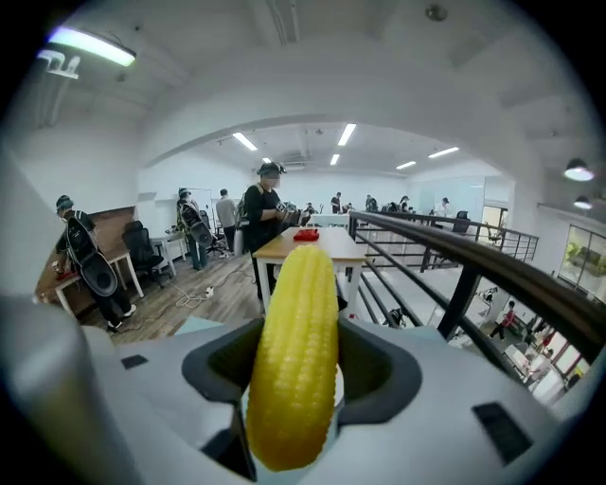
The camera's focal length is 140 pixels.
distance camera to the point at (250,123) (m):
1.35
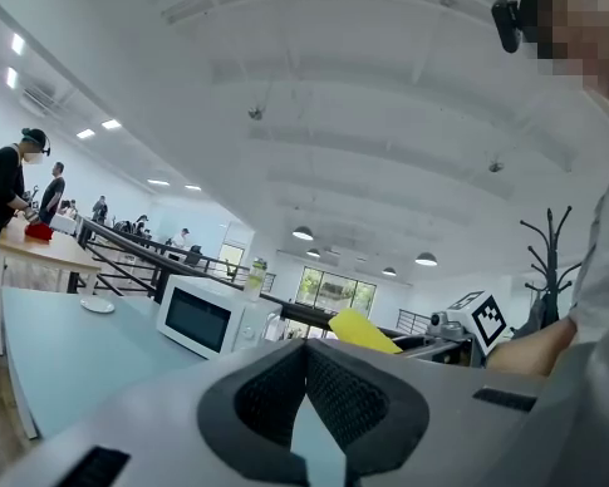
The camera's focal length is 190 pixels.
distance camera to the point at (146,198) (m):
5.47
